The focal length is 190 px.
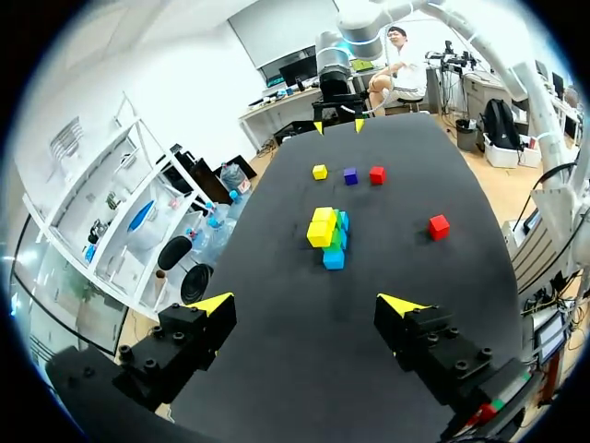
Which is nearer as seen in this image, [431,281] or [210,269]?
[431,281]

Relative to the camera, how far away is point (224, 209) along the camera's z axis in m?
1.46

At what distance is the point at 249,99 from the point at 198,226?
241.0cm

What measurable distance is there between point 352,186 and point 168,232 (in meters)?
1.41

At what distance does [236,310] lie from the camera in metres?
0.37

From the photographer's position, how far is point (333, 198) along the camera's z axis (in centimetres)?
47.6

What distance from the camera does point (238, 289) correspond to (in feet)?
1.33

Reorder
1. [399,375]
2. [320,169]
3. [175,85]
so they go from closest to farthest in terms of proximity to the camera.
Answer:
[399,375] < [320,169] < [175,85]

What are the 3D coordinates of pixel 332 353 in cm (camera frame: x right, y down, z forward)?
(4.3, 19.6, 25.1)

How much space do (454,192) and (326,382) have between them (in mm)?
451

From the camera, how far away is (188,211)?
6.130 feet

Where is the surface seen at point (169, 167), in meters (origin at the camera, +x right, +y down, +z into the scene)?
(-1.251, -0.539, 1.425)

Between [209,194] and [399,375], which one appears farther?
[209,194]

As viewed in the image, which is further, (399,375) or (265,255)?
(265,255)

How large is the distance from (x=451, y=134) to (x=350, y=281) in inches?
93.87

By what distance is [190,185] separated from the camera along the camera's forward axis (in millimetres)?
1604

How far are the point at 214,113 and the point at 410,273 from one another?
2.86m

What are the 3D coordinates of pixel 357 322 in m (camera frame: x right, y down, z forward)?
(0.083, 0.152, 0.270)

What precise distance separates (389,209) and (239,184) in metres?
1.99

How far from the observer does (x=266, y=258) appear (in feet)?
1.43

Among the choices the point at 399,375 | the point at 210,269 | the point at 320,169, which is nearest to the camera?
the point at 399,375

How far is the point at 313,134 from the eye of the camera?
805 mm

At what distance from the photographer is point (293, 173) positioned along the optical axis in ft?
2.09
